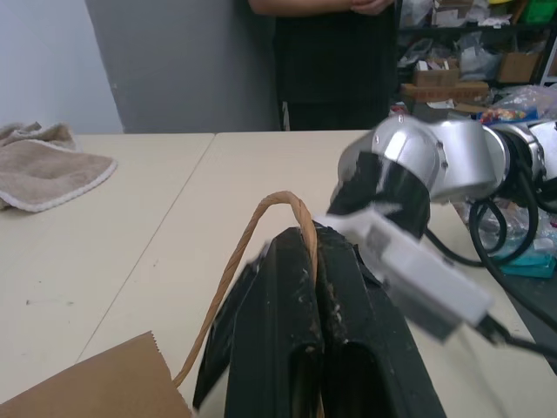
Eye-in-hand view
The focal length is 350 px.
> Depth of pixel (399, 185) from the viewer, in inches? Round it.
8 inches.
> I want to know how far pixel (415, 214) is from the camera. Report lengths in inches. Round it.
8 inches.
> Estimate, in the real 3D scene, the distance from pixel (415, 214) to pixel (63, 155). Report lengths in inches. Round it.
26 inches.
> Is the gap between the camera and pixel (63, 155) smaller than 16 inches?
No.
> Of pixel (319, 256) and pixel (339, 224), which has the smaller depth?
Pixel (319, 256).
